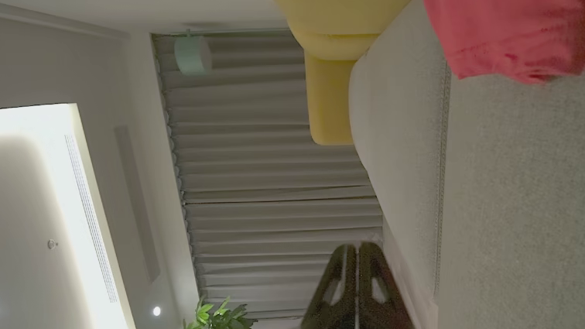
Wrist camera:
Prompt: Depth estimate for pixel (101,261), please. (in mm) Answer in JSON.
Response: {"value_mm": 3117}

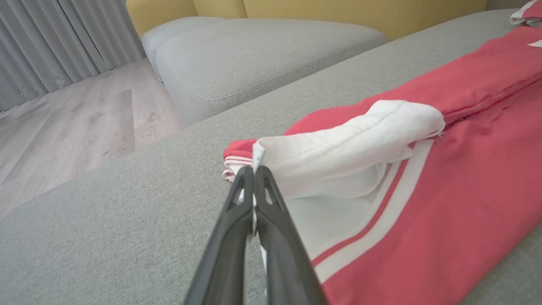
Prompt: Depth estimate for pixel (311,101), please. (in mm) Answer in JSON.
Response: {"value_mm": 302}

